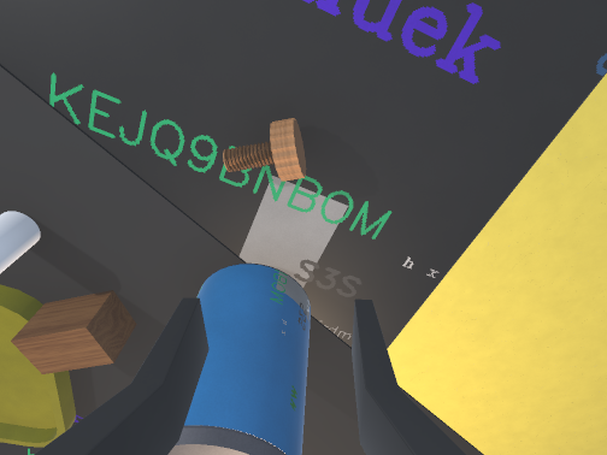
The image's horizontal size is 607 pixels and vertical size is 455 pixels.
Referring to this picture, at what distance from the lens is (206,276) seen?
247 millimetres

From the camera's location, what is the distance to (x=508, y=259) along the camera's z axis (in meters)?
1.068

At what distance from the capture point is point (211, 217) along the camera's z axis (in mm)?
225

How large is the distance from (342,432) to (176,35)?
0.320 meters

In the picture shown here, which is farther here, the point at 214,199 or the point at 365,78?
the point at 214,199

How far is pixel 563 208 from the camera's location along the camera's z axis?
0.974 m

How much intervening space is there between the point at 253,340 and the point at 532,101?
0.175 m

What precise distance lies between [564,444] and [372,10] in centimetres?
195.0

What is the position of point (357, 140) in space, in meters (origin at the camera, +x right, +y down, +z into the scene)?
(0.027, -0.045, 0.194)

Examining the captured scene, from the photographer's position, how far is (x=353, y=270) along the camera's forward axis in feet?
0.784

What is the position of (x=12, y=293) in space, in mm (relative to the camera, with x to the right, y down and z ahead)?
(-193, 44, 260)

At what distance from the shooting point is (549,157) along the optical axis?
90.3cm

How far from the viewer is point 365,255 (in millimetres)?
233

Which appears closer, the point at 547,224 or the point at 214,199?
the point at 214,199

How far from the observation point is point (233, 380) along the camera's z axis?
166 millimetres

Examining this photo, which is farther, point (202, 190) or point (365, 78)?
point (202, 190)

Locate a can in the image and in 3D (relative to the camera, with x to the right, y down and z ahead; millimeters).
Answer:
[243,397], at (-25, 71, 161)

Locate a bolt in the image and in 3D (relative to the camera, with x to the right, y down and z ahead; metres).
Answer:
(281, 152), at (-0.010, -0.034, 0.171)

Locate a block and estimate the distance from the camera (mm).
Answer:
[76,332], 233 mm

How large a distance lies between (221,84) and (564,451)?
2010 millimetres
